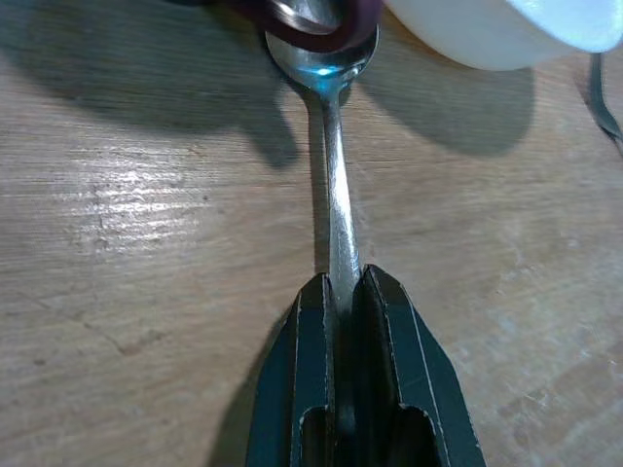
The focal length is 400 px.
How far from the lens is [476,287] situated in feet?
0.45

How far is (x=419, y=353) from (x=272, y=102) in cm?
8.3

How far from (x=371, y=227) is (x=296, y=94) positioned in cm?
4.7

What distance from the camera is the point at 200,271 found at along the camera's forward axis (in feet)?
0.32

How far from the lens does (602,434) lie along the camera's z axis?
0.485 ft

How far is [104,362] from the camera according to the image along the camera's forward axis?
8.4 cm

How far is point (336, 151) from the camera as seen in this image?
0.385ft

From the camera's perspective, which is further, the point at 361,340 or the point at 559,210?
the point at 559,210

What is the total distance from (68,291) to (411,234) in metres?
0.10

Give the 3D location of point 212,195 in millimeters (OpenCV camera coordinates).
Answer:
(-27, -9, 104)

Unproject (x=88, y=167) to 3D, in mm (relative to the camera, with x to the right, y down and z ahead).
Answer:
(-54, -15, 93)

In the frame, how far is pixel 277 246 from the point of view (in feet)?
0.34

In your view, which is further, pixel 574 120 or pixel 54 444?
pixel 574 120

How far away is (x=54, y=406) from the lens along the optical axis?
7.8 centimetres

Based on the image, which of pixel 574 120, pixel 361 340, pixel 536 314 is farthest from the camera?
pixel 574 120

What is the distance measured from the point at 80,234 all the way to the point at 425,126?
0.12 metres

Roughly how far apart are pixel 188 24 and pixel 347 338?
95 millimetres

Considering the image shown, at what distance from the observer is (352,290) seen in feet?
0.32

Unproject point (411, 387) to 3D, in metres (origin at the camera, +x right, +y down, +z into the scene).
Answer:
(0.017, 0.027, 0.068)

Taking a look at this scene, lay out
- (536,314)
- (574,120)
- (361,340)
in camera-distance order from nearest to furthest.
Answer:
(361,340), (536,314), (574,120)

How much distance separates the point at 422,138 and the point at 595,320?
11.1cm

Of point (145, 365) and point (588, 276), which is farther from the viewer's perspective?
point (588, 276)

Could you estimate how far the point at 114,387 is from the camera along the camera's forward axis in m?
0.08
